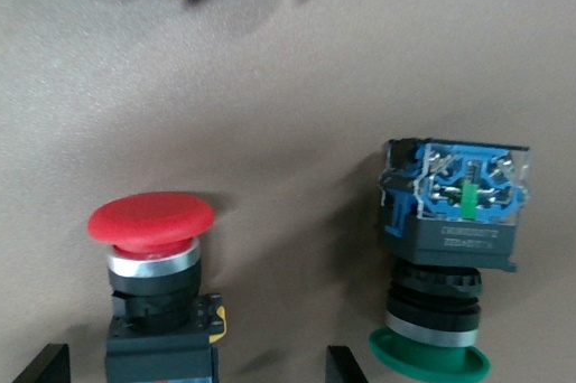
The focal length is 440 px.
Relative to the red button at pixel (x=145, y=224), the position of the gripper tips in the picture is lower.
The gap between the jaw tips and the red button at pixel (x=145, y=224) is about 6.5 cm.
